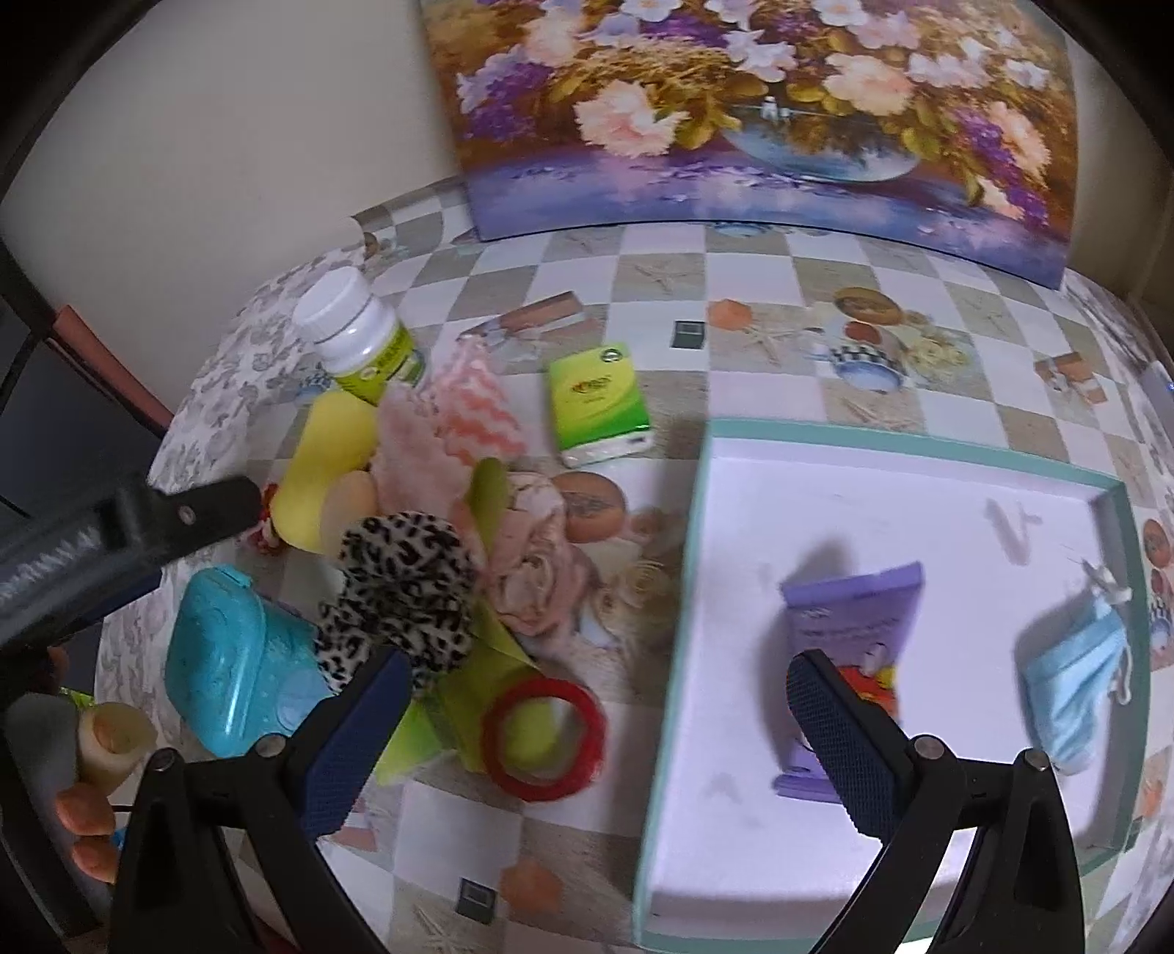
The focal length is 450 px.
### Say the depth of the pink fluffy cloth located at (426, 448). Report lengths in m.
0.183 meters

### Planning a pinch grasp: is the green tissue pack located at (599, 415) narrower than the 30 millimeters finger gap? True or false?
false

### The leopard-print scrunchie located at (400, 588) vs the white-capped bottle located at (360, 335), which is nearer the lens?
the leopard-print scrunchie

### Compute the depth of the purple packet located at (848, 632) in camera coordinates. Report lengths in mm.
150 millimeters

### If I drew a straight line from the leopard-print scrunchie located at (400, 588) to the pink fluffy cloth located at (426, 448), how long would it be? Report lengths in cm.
6.2 centimeters

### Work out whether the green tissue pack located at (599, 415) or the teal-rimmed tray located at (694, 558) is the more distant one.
the green tissue pack

